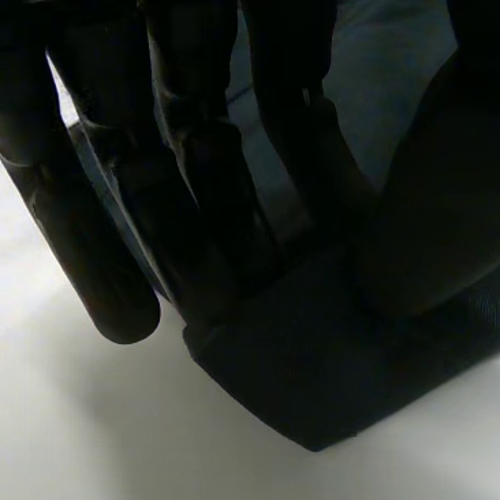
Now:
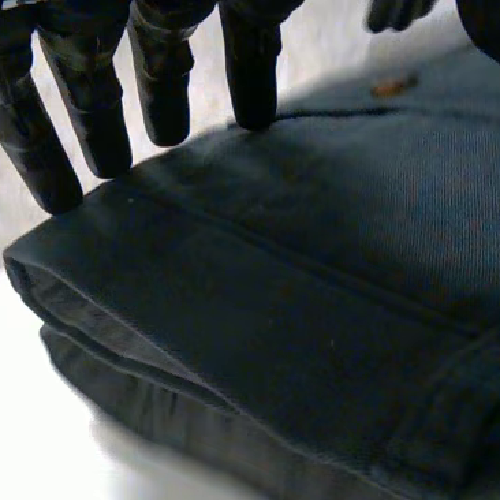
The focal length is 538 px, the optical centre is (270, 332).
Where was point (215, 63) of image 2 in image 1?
out of view
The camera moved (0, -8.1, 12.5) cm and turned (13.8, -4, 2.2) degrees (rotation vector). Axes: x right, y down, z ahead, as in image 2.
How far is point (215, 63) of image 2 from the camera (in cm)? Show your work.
Same point in image 1: out of view, so can't triangulate
Depth ≈ 70.4 cm
